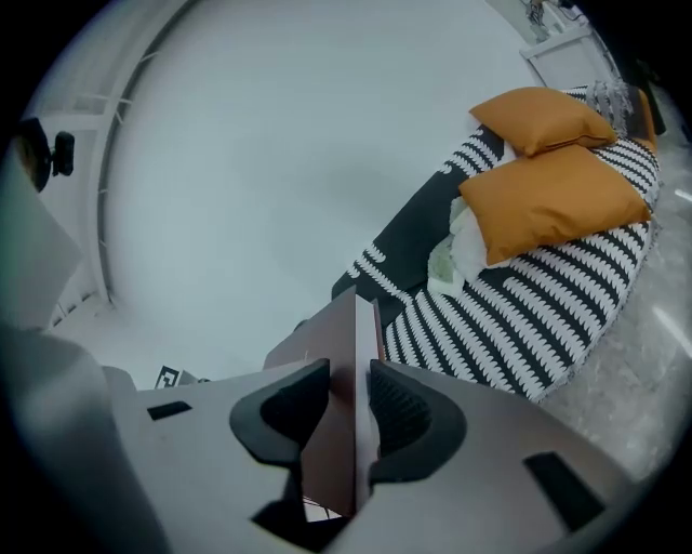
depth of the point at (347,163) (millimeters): 618
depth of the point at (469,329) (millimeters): 421
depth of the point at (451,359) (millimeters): 416
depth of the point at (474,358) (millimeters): 362
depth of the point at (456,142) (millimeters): 554
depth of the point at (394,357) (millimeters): 607
